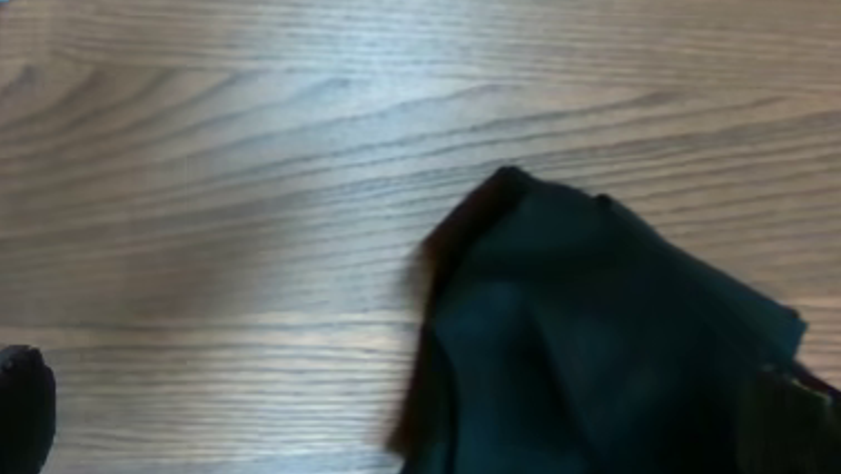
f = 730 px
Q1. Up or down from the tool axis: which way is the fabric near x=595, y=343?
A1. Move down.

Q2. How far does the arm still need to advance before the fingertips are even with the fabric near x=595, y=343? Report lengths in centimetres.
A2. I'd say 19.2 centimetres.

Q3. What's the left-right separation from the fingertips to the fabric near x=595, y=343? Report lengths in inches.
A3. Should be 3.6 inches right.

